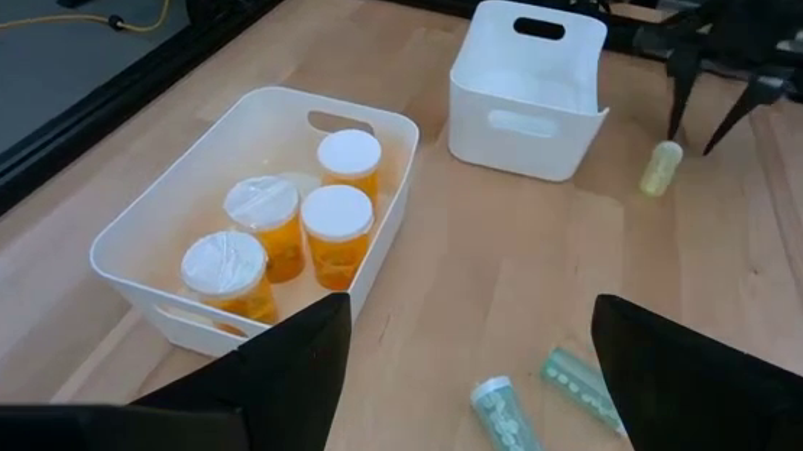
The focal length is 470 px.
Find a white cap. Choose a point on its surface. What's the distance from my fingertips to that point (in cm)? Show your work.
Where the fingertips would meet: pixel (471, 323), depth ≈ 11.0 cm
White cap: pixel (339, 205), depth ≈ 30.0 cm
Forward = object depth - fingertip depth = 30.0 - 11.0 = 19.0 cm
Right of the fingertips ≈ -6.7 cm
Down from the fingertips ≈ -4.2 cm
Distance = √(forward² + right² + down²) = √(19.0² + (-6.7)² + (-4.2)²) = 20.6 cm
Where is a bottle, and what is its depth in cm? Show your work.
Location: (666, 152)
Edge pixels: (649, 194), (673, 141)
Apparent span = √((673 - 649)² + (194 - 141)²) = 58 px
Actual span ≈ 5.2 cm
Depth = focal length · actual span / apparent span = 470 · 5.2 / 58 = 42.1 cm
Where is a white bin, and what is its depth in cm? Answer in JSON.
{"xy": [525, 114], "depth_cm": 39.4}
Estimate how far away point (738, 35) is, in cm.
40.1
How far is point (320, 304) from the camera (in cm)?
10.0
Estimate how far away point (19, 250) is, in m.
0.342
